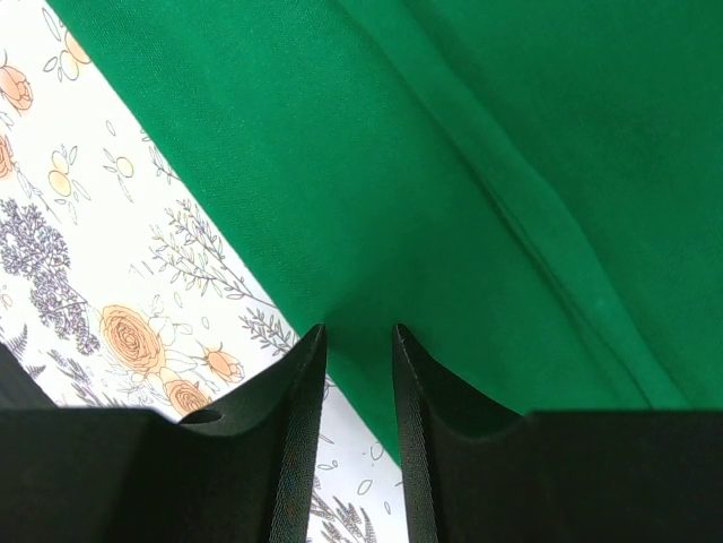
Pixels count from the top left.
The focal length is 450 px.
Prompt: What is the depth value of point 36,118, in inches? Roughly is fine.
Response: 7

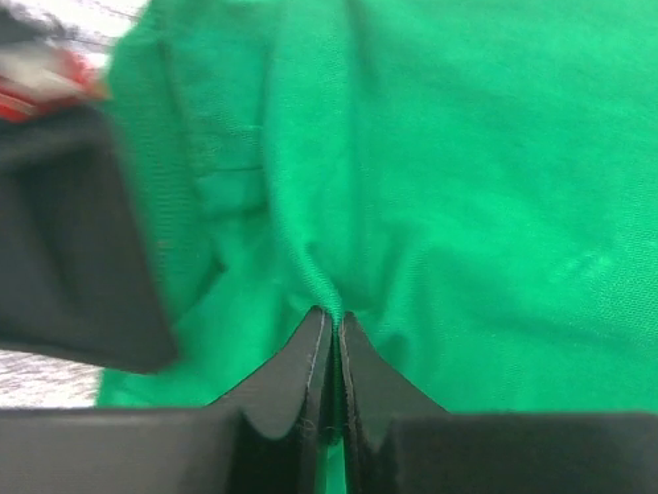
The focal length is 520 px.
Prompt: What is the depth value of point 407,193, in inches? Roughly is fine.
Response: 7

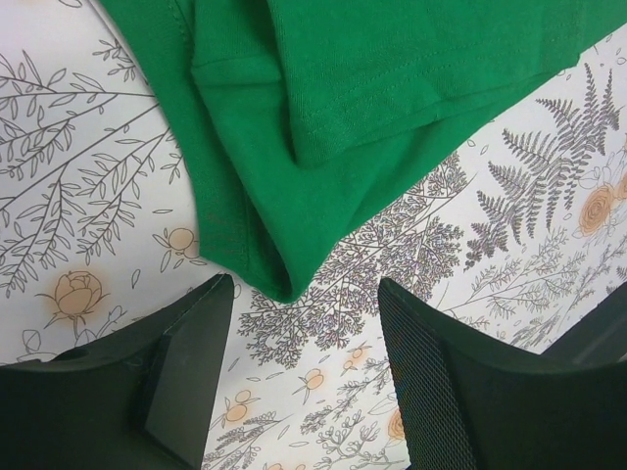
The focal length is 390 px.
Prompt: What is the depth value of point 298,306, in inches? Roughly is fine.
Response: 8

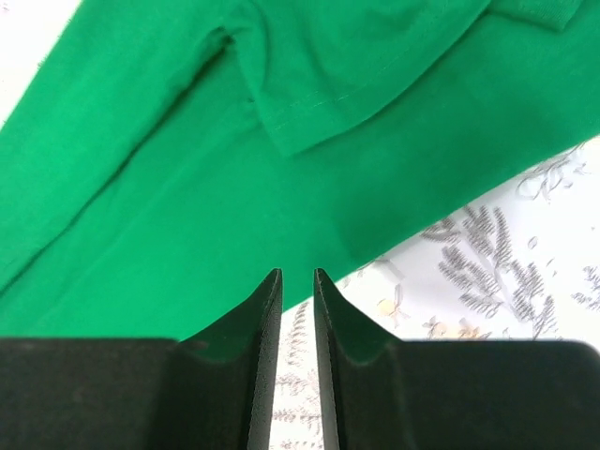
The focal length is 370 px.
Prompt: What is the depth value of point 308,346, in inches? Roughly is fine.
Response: 9

